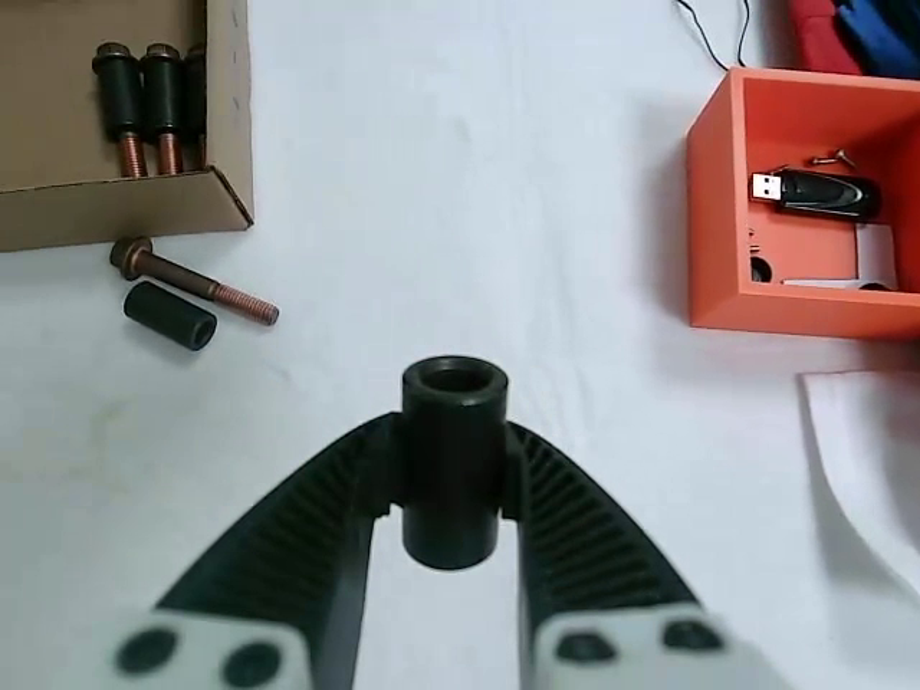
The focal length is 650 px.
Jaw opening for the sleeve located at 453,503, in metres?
0.021m

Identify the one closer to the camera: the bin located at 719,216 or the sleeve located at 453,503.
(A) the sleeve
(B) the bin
A

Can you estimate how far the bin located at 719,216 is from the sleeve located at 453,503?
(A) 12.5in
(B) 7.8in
B

